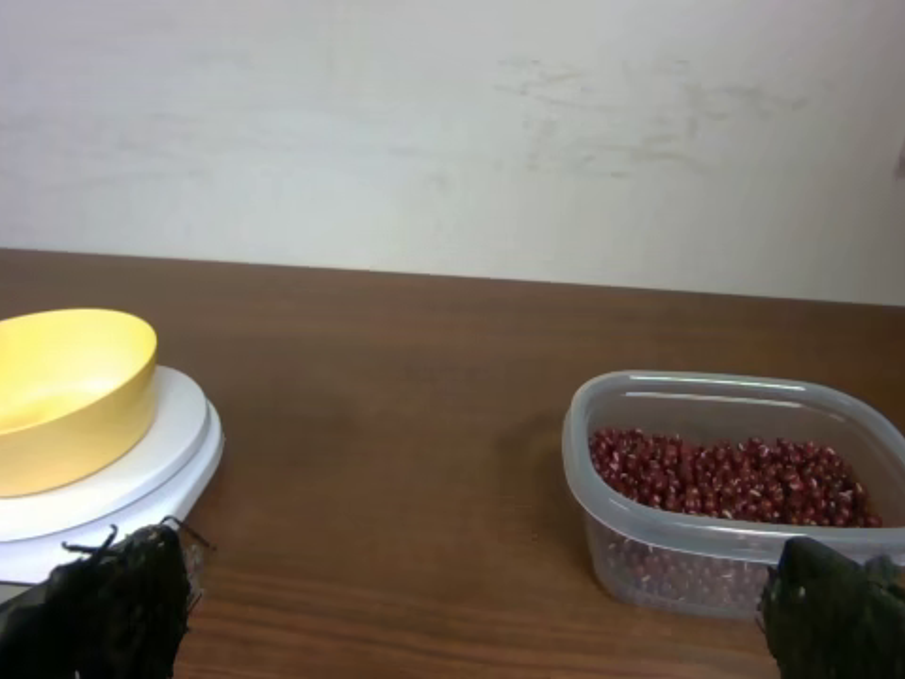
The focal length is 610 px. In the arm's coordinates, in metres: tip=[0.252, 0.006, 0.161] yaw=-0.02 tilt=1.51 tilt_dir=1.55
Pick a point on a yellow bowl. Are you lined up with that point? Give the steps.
Yellow bowl: pixel (23, 398)
Going straight down, the gripper lands: below the image
Offset right in the image ≈ -0.259 m
Offset up in the image ≈ 0.215 m
Image right, in the arm's axes = (cos(yaw), sin(yaw)) = (cos(-0.02), sin(-0.02)) = (1.000, -0.020)
Image up, in the arm's axes = (-sin(yaw), cos(yaw)) = (0.020, 1.000)
Move = offset right × image right + offset up × image up = -0.259 × (1.000, -0.020) + 0.215 × (0.020, 1.000) = (-0.255, 0.220) m
New position = tip + move = (0.252, 0.006) + (-0.255, 0.220) = (-0.003, 0.226) m
Distance to move = √((-0.255)² + 0.220²) = 0.337 m
Lined up (within 0.02 m)? 0.337 ≥ 0.02, so no
